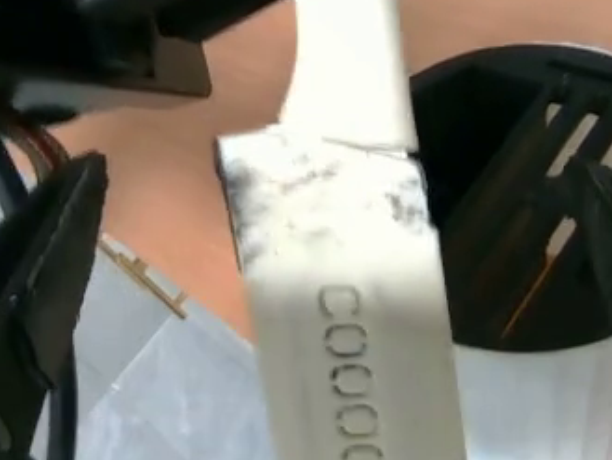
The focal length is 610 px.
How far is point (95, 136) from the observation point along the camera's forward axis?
656 mm

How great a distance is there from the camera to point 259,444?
50.78 inches

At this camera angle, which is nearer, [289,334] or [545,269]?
[289,334]

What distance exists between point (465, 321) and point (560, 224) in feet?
0.159

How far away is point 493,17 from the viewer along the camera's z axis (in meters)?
0.566

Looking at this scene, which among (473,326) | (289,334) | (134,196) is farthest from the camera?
(134,196)

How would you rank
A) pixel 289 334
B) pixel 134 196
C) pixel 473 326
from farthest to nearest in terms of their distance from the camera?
pixel 134 196, pixel 473 326, pixel 289 334

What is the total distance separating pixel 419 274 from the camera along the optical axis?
0.369ft

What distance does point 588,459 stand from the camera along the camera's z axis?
26.4cm

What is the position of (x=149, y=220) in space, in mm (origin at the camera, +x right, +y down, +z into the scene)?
(-144, -9, 554)

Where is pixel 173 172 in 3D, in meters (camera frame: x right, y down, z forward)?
(-0.129, -0.056, 0.583)

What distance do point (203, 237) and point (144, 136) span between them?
6.64 inches

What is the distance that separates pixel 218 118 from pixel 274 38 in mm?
121

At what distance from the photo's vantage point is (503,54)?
259 mm

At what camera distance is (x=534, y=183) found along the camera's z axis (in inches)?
8.89

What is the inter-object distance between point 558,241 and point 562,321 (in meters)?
0.030

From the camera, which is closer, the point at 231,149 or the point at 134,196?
the point at 231,149

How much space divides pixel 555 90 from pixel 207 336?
4.262ft

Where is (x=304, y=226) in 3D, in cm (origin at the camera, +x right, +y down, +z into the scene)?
(-0.1, -0.1, 11.6)

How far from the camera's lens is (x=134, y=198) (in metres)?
0.579

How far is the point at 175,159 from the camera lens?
59.2 centimetres

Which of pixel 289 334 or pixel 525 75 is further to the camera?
pixel 525 75

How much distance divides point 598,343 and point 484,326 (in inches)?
1.30
